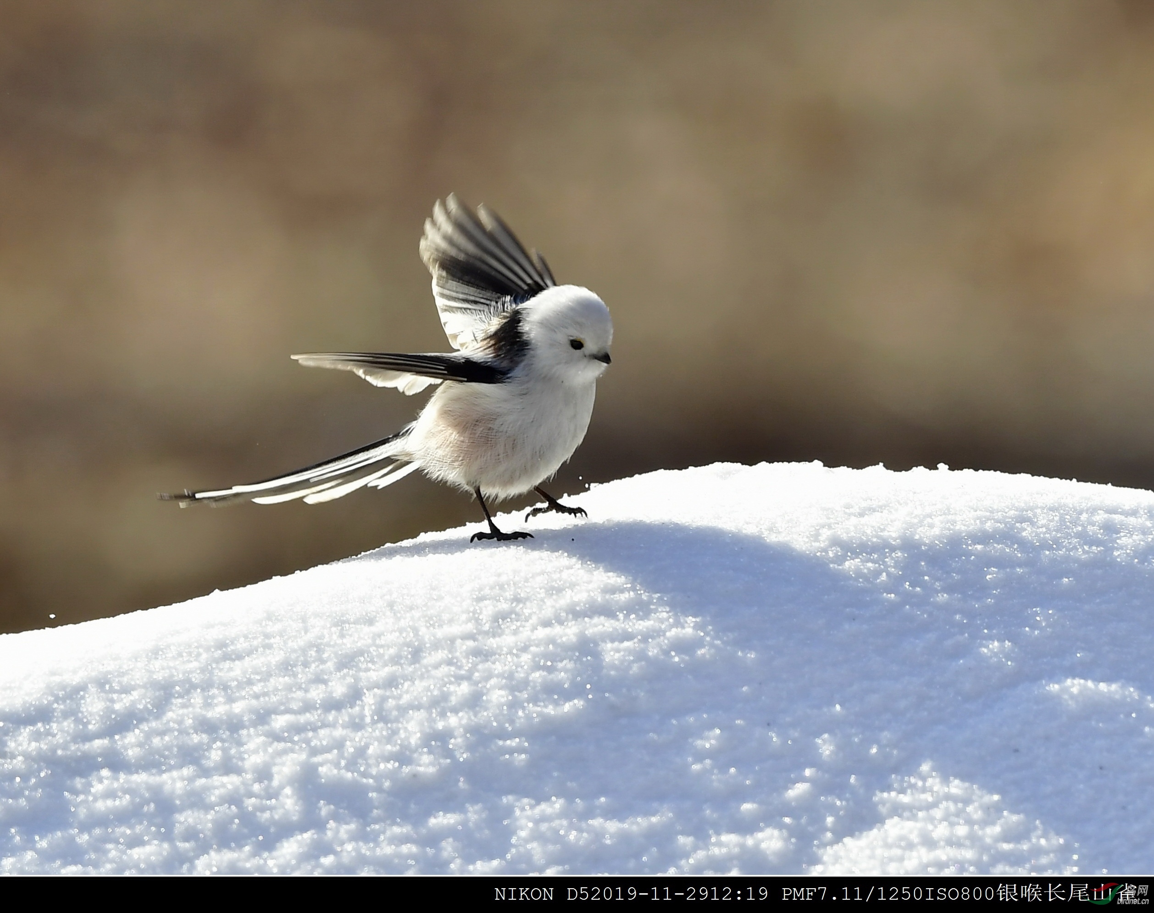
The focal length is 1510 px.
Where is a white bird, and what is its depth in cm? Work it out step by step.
Pixel: (479, 381)
Edges: (181, 506), (579, 287)
Size in the image = √((579 − 181)² + (506 − 287)²) = 454 px
True size ≈ 13.3 cm
Depth = focal length × true size ÷ size in the image = 1510 × 13.3 ÷ 454 = 44.2 cm
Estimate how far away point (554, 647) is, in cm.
33.6
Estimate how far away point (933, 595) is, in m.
0.351
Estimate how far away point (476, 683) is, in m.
0.327
